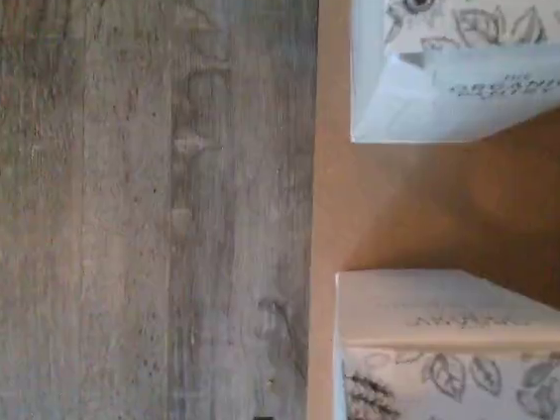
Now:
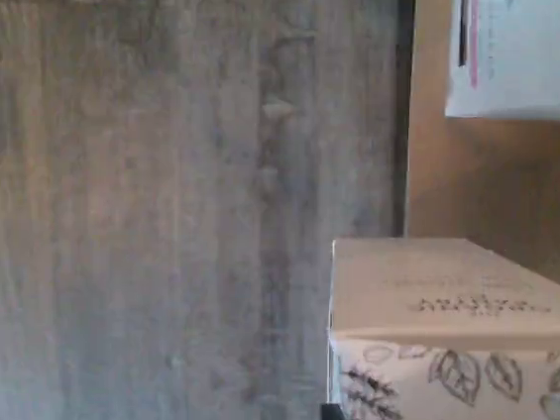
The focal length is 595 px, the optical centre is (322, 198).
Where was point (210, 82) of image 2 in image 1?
[118, 116]
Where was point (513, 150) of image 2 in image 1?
[429, 174]
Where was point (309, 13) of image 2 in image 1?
[225, 44]
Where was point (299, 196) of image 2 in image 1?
[214, 238]
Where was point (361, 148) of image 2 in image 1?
[281, 184]
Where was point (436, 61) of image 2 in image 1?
[339, 79]
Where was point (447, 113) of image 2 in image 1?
[351, 133]
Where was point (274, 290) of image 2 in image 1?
[184, 345]
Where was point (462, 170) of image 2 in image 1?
[372, 198]
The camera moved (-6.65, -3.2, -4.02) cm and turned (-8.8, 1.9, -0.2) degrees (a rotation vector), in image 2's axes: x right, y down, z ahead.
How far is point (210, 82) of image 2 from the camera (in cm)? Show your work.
In image 1: (118, 116)
Lens distortion: small
Without the rotation = (118, 116) rotated by (8.8, -1.9, 0.2) degrees = (89, 18)
Disparity in x = 89 - 210 = -121 px
Pixels from centre = 89 - 322 = -233 px
Depth = (focal length × move right - pixels from centre × move ahead) / disparity = (595 × (-6.65) - (-233) × (-4.02)) / (-121) = (-3956.75 - 936.66) / (-121) = -4893.41 / (-121) = 40.4 cm
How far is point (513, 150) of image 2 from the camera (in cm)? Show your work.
In image 1: (429, 174)
Lens distortion: small
Without the rotation = (429, 174) rotated by (8.8, -1.9, 0.2) degrees = (411, 82)
Disparity in x = 411 - 513 = -102 px
Pixels from centre = 411 - 322 = 89 px
Depth = (focal length × move right - pixels from centre × move ahead) / disparity = (595 × (-6.65) - 89 × (-4.02)) / (-102) = (-3956.75 - (-357.78)) / (-102) = -3598.97 / (-102) = 35.3 cm
